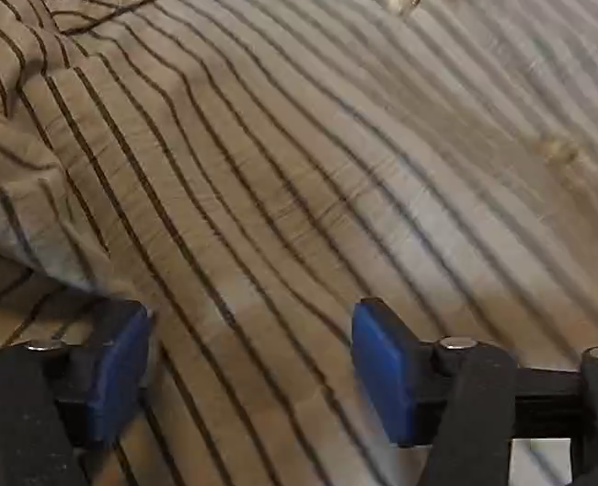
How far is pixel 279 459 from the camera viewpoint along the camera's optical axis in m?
0.157

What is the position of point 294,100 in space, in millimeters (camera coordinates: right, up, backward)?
(-1, 49, -233)

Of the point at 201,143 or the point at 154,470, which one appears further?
the point at 201,143

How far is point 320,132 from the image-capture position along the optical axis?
223 millimetres

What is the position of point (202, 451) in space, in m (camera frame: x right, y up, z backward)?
(-0.022, -0.051, -0.159)

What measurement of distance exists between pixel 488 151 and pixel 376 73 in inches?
2.07

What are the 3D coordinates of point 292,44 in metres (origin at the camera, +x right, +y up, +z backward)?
(-0.002, 0.075, -0.253)

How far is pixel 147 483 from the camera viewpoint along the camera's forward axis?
0.501 ft

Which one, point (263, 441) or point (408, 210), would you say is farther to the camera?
point (408, 210)

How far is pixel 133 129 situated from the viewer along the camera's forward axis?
22.0cm

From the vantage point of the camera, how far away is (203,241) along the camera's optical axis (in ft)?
0.641

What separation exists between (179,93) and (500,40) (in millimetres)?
130

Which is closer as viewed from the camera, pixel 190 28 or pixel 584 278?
pixel 584 278

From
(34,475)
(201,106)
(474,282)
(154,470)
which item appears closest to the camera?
(34,475)

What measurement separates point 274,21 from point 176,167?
0.086m

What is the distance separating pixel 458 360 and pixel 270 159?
0.122 m

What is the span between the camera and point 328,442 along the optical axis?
0.520 feet

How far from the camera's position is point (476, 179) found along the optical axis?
0.686ft

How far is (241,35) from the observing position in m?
0.258

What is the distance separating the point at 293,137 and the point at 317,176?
1.9 cm

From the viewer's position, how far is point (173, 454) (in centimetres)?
15.9

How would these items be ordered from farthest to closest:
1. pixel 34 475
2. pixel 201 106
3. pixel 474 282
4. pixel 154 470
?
pixel 201 106 → pixel 474 282 → pixel 154 470 → pixel 34 475

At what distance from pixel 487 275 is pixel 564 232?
31 millimetres
